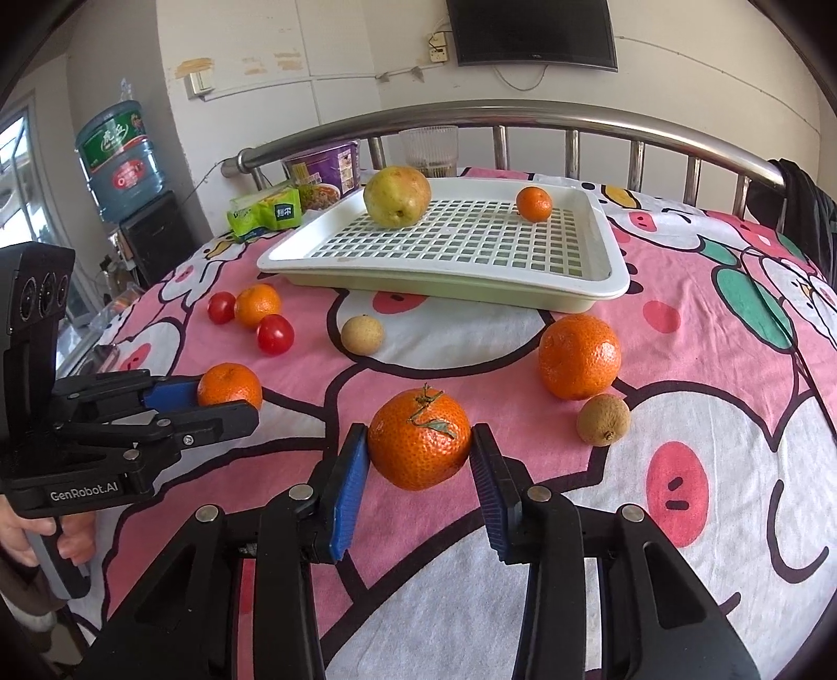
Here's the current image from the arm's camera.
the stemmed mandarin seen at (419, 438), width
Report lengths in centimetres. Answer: About 3.6 cm.
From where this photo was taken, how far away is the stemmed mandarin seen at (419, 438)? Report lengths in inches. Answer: I'd say 3.9 in.
